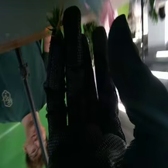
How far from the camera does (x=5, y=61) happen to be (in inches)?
20.97

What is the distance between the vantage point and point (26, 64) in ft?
1.188

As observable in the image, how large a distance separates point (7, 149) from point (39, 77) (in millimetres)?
761

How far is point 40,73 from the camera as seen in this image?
69.7 cm

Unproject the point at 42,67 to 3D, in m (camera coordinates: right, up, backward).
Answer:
(-0.339, 0.074, -0.707)

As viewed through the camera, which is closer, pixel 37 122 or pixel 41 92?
pixel 37 122

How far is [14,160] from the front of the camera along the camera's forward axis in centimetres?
104.0

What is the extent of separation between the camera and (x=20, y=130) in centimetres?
106.8

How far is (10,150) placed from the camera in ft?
3.343

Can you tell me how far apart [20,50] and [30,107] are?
0.447ft

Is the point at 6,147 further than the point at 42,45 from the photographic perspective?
Yes

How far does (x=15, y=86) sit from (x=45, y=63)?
226 millimetres

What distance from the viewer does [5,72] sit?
0.537 meters

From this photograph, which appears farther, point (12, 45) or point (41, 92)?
point (41, 92)

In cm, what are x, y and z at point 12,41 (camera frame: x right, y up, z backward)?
(-19.8, 6.6, -23.9)

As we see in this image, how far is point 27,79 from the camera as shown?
1.187ft

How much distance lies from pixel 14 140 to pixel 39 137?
923 mm
